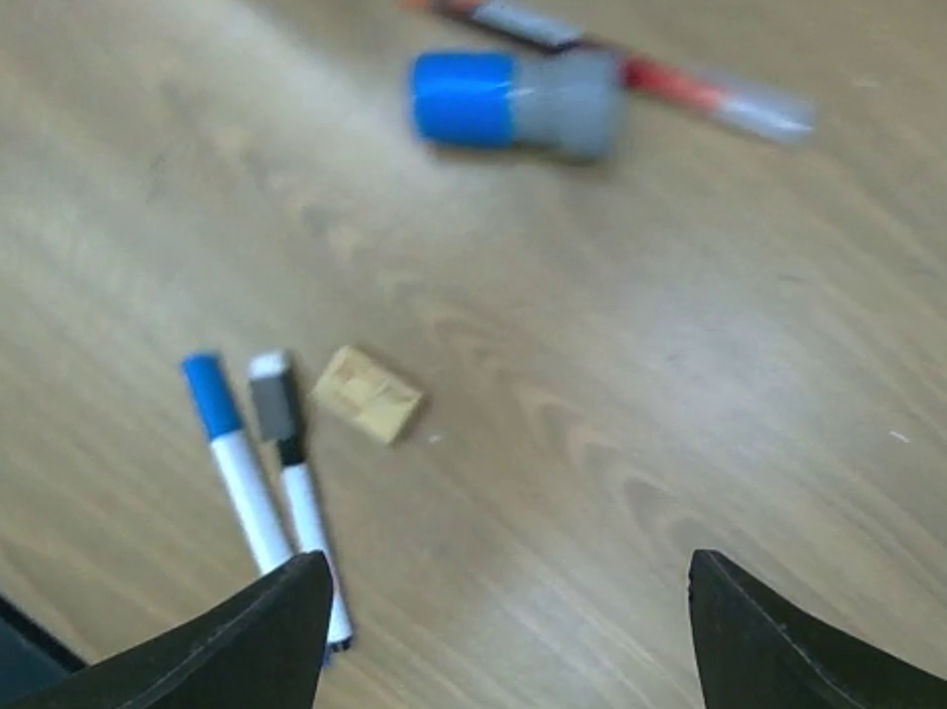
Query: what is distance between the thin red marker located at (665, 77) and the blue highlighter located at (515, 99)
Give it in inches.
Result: 2.2 inches
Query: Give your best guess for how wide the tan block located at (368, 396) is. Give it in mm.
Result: 34 millimetres
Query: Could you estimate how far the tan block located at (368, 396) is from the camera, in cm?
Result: 27.5 centimetres
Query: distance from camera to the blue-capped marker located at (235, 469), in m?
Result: 0.282 metres
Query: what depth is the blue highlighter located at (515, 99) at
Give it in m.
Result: 0.245 metres
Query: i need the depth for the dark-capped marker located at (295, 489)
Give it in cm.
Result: 28.4 centimetres
